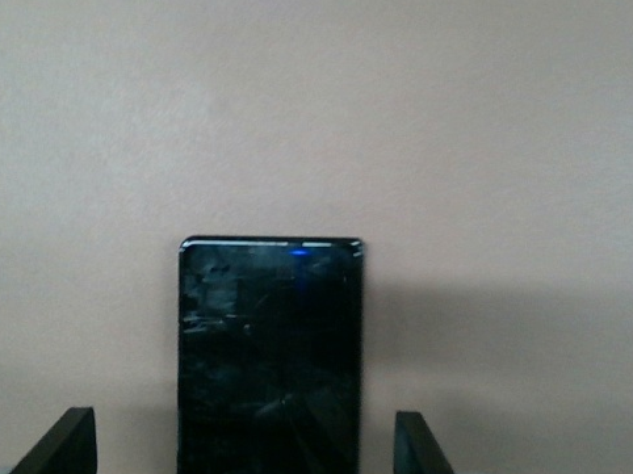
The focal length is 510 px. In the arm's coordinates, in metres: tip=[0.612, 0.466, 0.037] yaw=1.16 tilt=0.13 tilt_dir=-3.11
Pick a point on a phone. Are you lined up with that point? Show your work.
Phone: at (269, 331)
Spot straight below the gripper: (259, 391)
Gap right in the image ≈ 0.004 m
Gap up in the image ≈ 0.024 m
Image right, in the arm's axes = (cos(yaw), sin(yaw)) = (cos(1.16), sin(1.16)) = (0.399, 0.917)
Image up, in the arm's axes = (-sin(yaw), cos(yaw)) = (-0.917, 0.399)
Move = gap right · image right + gap up · image up = 0.004 · (0.399, 0.917) + 0.024 · (-0.917, 0.399) = (-0.020, 0.013) m
Goal = tip + move = (0.612, 0.466) + (-0.020, 0.013) = (0.592, 0.479) m
Distance to move = √((-0.020)² + 0.013²) = 0.024 m
Lined up (within 0.02 m)? 0.024 ≥ 0.02, so no
